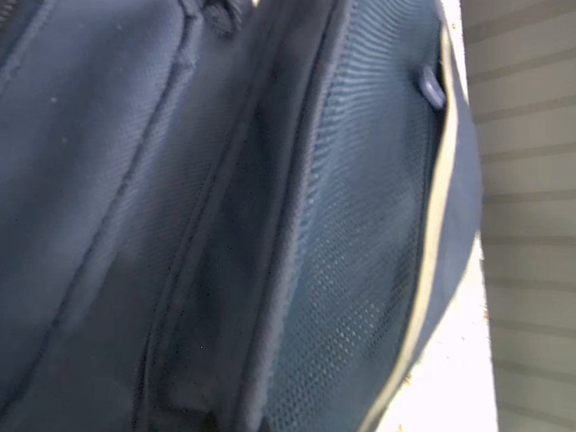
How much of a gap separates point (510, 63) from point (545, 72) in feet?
0.15

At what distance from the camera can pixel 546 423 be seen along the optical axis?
64.2 centimetres

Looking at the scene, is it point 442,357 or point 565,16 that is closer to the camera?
point 442,357

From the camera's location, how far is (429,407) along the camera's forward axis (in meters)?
0.47

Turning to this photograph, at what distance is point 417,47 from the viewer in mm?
155

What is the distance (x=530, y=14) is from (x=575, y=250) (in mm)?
301

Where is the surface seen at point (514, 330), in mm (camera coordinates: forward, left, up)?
(654, -314, -149)

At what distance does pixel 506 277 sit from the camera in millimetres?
656

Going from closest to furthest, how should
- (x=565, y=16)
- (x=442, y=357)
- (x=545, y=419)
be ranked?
(x=442, y=357) → (x=565, y=16) → (x=545, y=419)

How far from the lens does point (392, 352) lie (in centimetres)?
15.8

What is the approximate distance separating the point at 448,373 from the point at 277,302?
477 mm

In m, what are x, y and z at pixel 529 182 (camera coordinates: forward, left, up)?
(0.627, -0.325, 0.045)

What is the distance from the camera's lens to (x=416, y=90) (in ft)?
0.52

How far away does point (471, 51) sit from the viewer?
0.66 m

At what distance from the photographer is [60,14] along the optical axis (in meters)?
0.09

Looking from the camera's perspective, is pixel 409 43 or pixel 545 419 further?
pixel 545 419

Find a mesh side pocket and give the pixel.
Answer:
[359,210]

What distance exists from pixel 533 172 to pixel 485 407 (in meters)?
0.30
